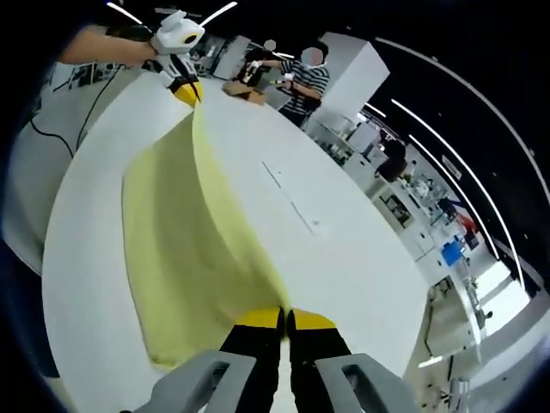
Of the spot at (278, 210) and the spot at (231, 100), the camera is farther from the spot at (231, 100).
The depth of the spot at (309, 299) is 0.30 m.
Between the spot at (325, 274) and the spot at (425, 192), the one that lies farther from the camera is the spot at (425, 192).
As far as I can tell, the spot at (276, 174) is 0.53 m from the camera.
The camera depth at the spot at (135, 151) is 0.30 m.
